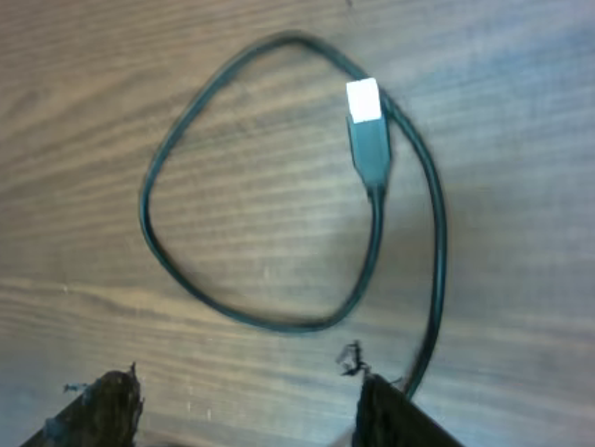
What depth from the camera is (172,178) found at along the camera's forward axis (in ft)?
0.773

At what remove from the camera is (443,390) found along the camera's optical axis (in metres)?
0.201

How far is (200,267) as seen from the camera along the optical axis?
23.4 cm

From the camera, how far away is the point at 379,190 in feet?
0.664

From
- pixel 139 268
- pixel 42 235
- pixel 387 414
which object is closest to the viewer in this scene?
pixel 387 414

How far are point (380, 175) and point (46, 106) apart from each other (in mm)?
204

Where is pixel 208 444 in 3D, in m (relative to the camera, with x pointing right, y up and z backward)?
(-0.049, -0.122, -0.241)

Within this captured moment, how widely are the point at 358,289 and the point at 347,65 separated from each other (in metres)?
0.100

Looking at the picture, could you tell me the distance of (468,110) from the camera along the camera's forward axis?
7.49 inches

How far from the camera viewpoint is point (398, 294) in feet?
0.670

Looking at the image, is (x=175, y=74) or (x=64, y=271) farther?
(x=64, y=271)

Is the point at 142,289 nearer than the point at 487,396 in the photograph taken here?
No

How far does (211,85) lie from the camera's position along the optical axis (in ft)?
0.736

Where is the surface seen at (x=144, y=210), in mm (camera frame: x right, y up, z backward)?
(-85, 7, -242)

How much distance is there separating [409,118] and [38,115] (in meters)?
0.217

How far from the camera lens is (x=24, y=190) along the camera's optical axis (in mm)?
271

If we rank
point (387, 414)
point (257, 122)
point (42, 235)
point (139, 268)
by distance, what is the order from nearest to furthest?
1. point (387, 414)
2. point (257, 122)
3. point (139, 268)
4. point (42, 235)

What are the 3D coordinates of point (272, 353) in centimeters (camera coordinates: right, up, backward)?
(-1.3, -6.5, -22.5)

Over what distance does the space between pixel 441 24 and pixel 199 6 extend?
0.116 m

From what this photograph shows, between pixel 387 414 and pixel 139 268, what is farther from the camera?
pixel 139 268

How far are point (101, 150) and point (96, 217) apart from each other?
0.128 feet

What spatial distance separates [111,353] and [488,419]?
20.1 cm

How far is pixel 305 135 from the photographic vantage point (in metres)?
0.212
